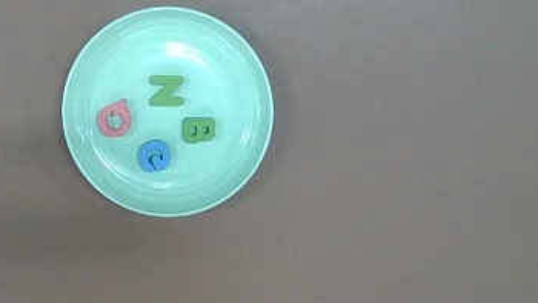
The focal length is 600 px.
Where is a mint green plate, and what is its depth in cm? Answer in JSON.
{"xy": [166, 97], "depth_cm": 57.8}
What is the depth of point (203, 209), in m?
0.572
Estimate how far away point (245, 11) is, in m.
0.568
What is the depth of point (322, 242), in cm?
60.0
